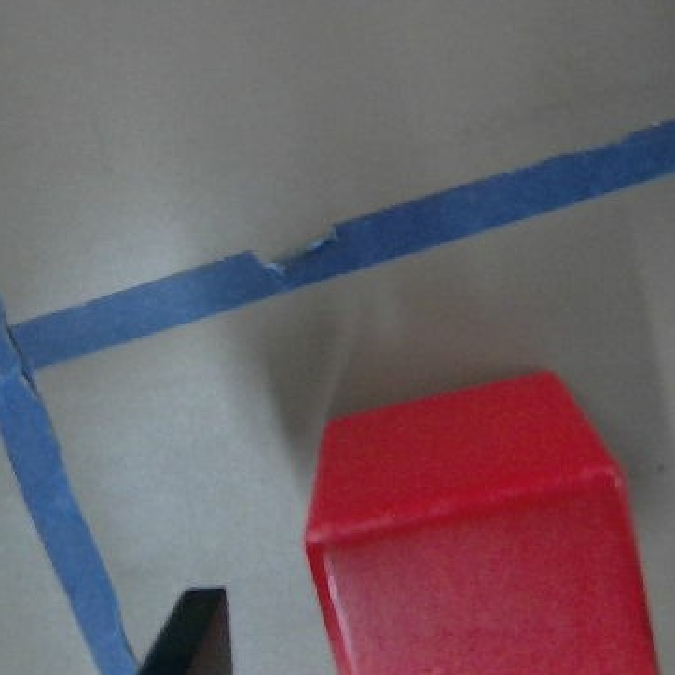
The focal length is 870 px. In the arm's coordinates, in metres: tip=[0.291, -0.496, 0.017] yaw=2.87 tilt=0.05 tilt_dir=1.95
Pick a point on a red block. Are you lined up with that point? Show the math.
Red block: pixel (474, 554)
Going straight down, the gripper lands at: (477, 604)
Error right in the picture: about -0.003 m
Error up in the picture: about 0.024 m
Picture right, in the arm's axes = (cos(yaw), sin(yaw)) = (cos(2.87), sin(2.87)) = (-0.963, 0.268)
Picture up, in the arm's axes = (-sin(yaw), cos(yaw)) = (-0.268, -0.963)
Move = error right * picture right + error up * picture up = -0.003 * (-0.963, 0.268) + 0.024 * (-0.268, -0.963) = (-0.004, -0.024) m
New position = tip + move = (0.291, -0.496) + (-0.004, -0.024) = (0.287, -0.520) m
Length of the move = sqrt((-0.004)^2 + (-0.024)^2) = 0.024 m
Lined up (within 0.02 m)? 0.024 >= 0.02, so no
